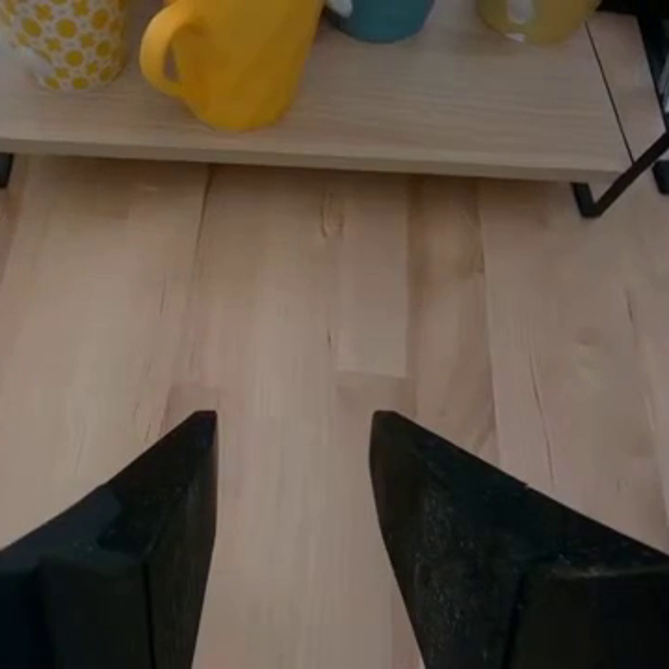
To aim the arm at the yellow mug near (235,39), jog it 18 millimetres to the left and 95 millimetres up.
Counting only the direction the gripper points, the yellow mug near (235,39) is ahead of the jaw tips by 238 millimetres.
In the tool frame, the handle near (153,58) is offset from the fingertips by 57 millimetres to the left, 85 millimetres up and 220 millimetres forward.
